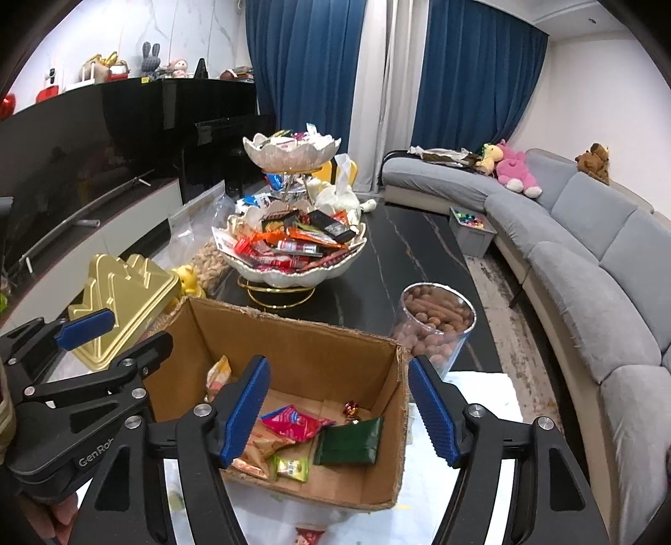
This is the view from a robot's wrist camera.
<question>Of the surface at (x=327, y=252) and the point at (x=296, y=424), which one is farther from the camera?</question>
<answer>The surface at (x=327, y=252).</answer>
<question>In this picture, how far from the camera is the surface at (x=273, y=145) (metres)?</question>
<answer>Approximately 0.382 m.</answer>
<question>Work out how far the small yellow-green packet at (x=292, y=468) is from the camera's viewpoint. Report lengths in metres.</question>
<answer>Approximately 0.237 m.</answer>
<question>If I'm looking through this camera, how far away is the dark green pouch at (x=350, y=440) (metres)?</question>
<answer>Approximately 0.235 m.</answer>
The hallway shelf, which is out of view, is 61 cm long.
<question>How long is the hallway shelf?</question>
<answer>61 cm</answer>
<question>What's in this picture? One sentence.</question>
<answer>A gripper with blue-padded fingers is over an open cardboard box holding a few wrapped snacks, on a table in a living room.</answer>
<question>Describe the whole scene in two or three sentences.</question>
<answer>A living room has a long grey sectional sofa with plush toys on it, dark blue curtains and a black TV on the left. A dark table in the middle holds a tiered dish full of wrapped snacks, a clear container of nuts and an open cardboard box. Black gripper parts with blue pads show in the foreground.</answer>
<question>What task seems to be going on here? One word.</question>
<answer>Sorting</answer>
